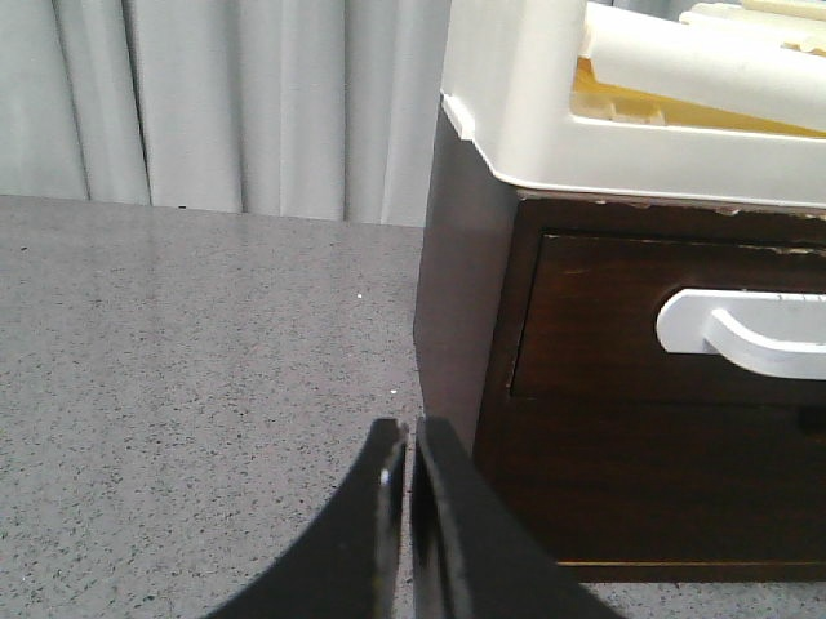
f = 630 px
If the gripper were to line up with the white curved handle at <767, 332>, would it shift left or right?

right

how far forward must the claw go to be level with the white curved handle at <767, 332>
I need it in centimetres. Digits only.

14.0

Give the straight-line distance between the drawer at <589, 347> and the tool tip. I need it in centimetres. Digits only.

17.5

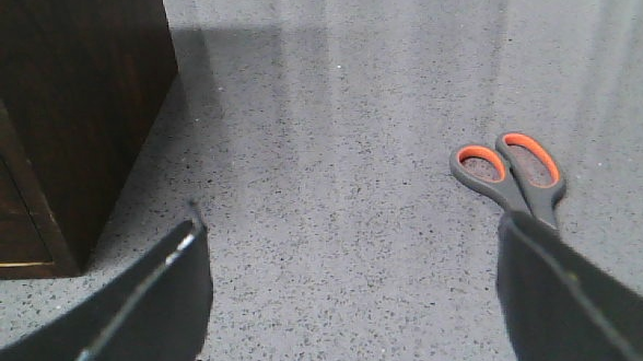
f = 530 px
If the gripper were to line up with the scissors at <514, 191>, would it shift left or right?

right

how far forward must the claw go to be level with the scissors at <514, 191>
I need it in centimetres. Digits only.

23.0

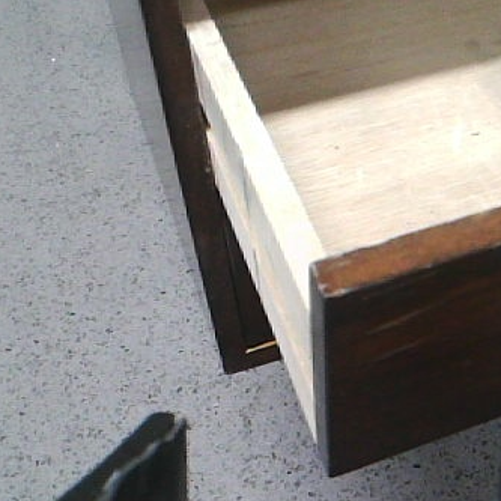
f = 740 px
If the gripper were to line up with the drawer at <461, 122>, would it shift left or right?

right

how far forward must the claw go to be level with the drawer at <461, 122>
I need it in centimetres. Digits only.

18.6

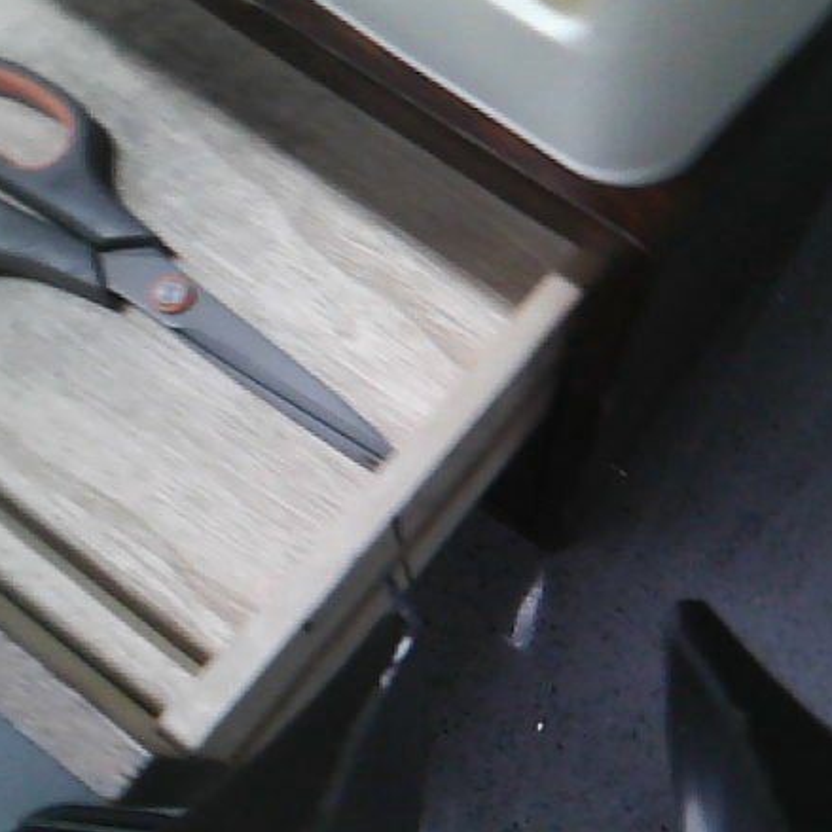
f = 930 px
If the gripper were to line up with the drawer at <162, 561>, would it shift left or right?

left

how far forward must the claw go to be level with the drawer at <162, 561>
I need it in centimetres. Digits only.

9.7

